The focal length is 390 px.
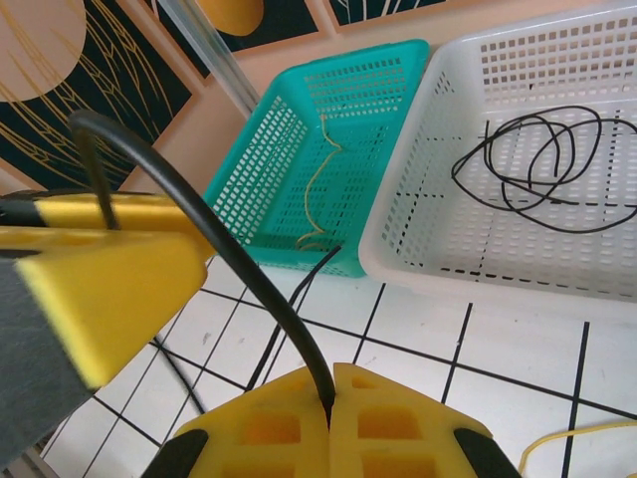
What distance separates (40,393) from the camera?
0.277ft

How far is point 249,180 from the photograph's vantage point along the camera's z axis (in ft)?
1.933

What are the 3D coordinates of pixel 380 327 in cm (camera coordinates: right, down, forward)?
(6.8, 9.2, 43.1)

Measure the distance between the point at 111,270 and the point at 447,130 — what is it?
1.538 ft

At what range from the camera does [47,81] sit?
572mm

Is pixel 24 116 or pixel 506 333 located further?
pixel 24 116

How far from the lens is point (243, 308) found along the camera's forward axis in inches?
21.22

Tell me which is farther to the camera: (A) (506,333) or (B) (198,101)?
(B) (198,101)

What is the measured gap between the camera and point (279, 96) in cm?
63.5

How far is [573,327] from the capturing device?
0.347 metres

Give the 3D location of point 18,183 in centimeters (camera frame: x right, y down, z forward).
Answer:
(-43.1, -8.5, 55.9)

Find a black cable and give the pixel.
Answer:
(234, 254)

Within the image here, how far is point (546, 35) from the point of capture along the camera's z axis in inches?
17.14

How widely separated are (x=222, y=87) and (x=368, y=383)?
84.2 cm

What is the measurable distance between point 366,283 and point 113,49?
1.849 feet

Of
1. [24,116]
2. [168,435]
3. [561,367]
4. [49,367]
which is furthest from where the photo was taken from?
[24,116]

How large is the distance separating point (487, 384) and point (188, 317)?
1.349 feet

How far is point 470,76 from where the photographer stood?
1.633 feet
